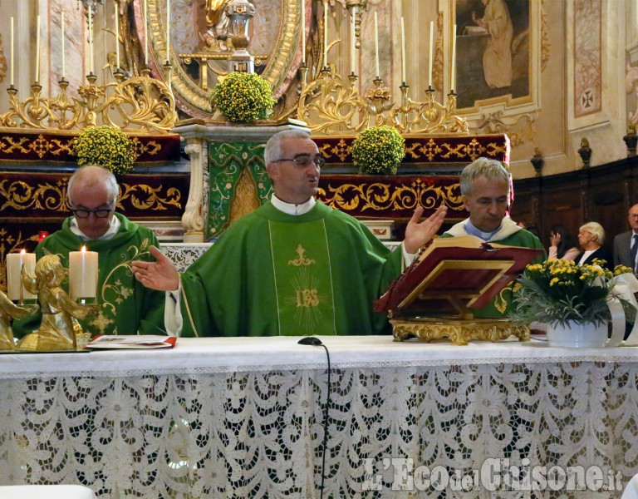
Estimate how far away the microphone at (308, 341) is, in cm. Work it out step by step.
Edge pixels: (297, 342), (323, 344)
Real size parallel to the image plane ≈ 8.5 cm
Size in pixels = √((323 - 297)² + (344 - 342)²) = 26 px
Focal length ≈ 890 px
Distance from the camera = focal length · real size / size in pixels = 890 · 8.5 / 26 = 291.0 cm
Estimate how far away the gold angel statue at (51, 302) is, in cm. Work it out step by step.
Edge pixels: (54, 254), (54, 351)
Real size parallel to the image plane ≈ 31.0 cm
Size in pixels = 351 - 254 = 97 px
Distance from the camera = focal length · real size / size in pixels = 890 · 31.0 / 97 = 284.4 cm
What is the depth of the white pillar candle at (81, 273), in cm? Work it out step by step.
Edge pixels: (83, 246), (83, 299)
Real size parallel to the image plane ≈ 17.6 cm
Size in pixels = 299 - 246 = 53 px
Distance from the camera = focal length · real size / size in pixels = 890 · 17.6 / 53 = 295.5 cm
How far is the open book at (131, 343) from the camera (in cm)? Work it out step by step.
Edge pixels: (88, 343), (176, 341)
Real size parallel to the image plane ≈ 29.2 cm
Size in pixels = √((176 - 88)² + (343 - 341)²) = 88 px
Distance from the camera = focal length · real size / size in pixels = 890 · 29.2 / 88 = 295.3 cm
